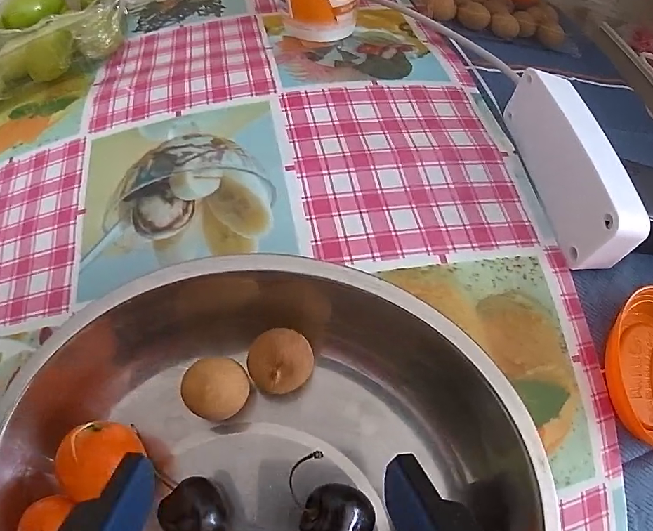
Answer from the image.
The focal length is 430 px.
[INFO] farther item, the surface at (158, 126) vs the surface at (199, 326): the surface at (158, 126)
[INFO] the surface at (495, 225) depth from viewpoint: 0.217 m
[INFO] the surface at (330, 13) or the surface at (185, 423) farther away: the surface at (330, 13)
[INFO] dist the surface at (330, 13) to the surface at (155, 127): 0.146 m
